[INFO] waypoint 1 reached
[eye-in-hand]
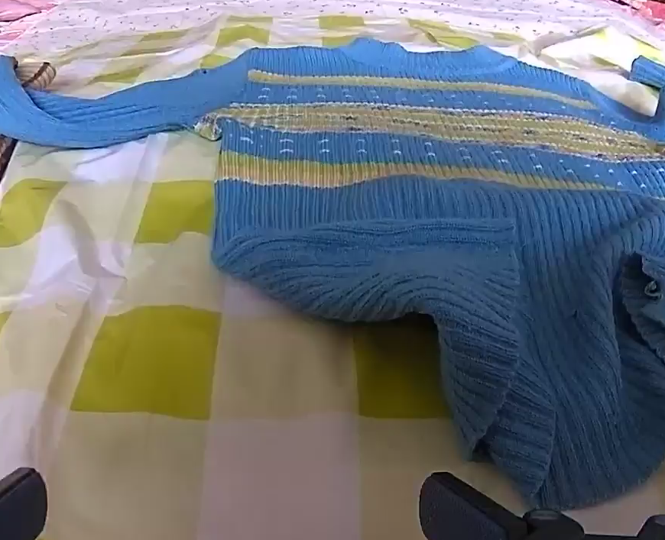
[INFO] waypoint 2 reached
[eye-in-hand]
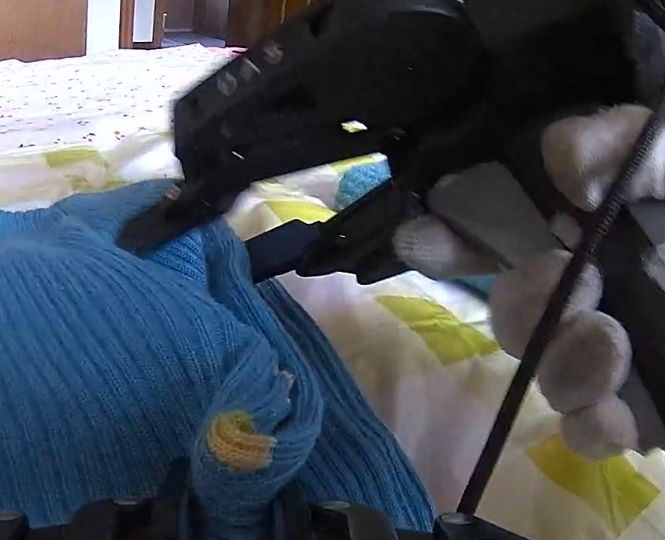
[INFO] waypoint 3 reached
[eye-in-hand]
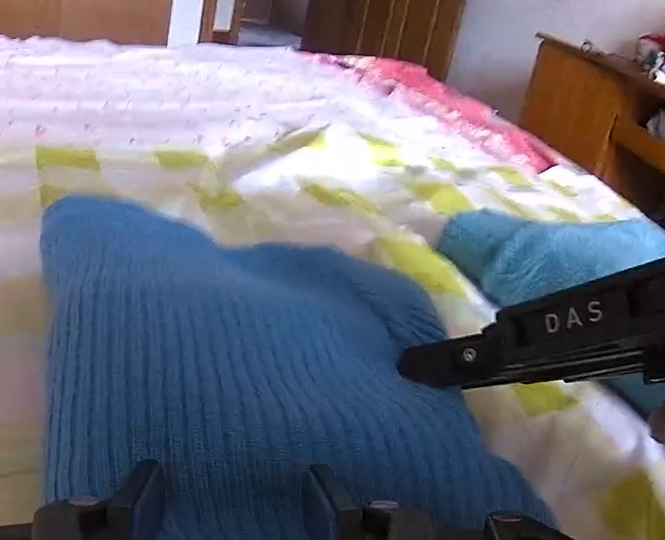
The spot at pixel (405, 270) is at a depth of 37.7 cm.
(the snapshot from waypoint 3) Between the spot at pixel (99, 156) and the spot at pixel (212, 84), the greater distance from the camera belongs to the spot at pixel (212, 84).
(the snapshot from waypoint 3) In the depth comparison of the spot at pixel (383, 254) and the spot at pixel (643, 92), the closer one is the spot at pixel (383, 254).
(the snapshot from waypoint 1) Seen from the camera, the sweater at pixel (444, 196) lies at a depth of 27.6 cm.
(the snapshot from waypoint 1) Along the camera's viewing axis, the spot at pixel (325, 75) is 44.8 cm out.
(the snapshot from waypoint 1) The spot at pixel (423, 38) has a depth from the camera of 56.4 cm.
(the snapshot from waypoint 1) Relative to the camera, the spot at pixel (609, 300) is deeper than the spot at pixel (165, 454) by 3.0 cm.
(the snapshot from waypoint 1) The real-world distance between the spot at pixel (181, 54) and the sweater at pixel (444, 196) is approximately 35.1 cm.
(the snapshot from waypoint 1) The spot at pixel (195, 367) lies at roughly 21.5 cm from the camera.
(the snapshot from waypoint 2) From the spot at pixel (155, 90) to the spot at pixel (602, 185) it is 68.4 cm.
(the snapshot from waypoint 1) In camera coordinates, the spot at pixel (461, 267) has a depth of 21.1 cm.
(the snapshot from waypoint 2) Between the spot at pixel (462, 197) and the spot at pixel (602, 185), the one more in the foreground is the spot at pixel (602, 185).
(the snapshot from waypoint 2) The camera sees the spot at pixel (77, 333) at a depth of 14.6 cm.
